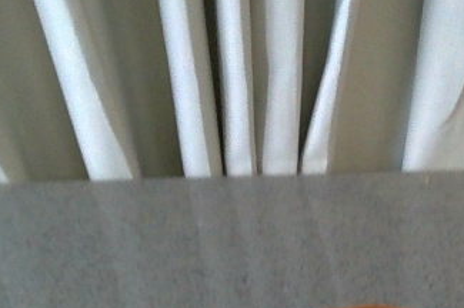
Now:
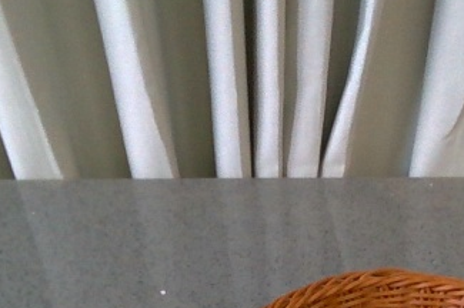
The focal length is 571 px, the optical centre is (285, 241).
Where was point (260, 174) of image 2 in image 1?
[231, 171]
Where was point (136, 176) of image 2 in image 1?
[92, 176]
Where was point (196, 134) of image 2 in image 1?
[157, 128]
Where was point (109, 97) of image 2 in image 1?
[56, 89]
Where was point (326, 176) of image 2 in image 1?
[306, 172]
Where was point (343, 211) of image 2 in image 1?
[325, 216]
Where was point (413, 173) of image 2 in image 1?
[406, 165]
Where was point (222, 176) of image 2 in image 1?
[188, 174]
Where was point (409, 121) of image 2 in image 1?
[400, 108]
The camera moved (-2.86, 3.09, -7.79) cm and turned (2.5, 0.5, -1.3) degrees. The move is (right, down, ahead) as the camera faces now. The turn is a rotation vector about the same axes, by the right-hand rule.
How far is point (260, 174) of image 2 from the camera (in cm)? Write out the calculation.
Same point in image 1: (231, 171)
Lens distortion: small
Without the rotation = (231, 171) rotated by (-2.5, -0.5, 1.3) degrees = (228, 195)
Parallax in x = 228 - 260 = -32 px
Pixels from centre = 228 - 285 = -57 px
Depth = (focal length * move right - pixels from centre * move ahead) / parallax = (571 * (-2.86) - (-57) * (-7.79)) / (-32) = (-1633.06 - 444.03) / (-32) = -2077.09 / (-32) = 64.9 cm
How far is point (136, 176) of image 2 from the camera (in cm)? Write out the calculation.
Same point in image 1: (92, 176)
Lens distortion: small
Without the rotation = (92, 176) rotated by (-2.5, -0.5, 1.3) degrees = (88, 197)
Parallax in x = 88 - 136 = -48 px
Pixels from centre = 88 - 285 = -197 px
Depth = (focal length * move right - pixels from centre * move ahead) / parallax = (571 * (-2.86) - (-197) * (-7.79)) / (-48) = (-1633.06 - 1534.63) / (-48) = -3167.69 / (-48) = 66.0 cm
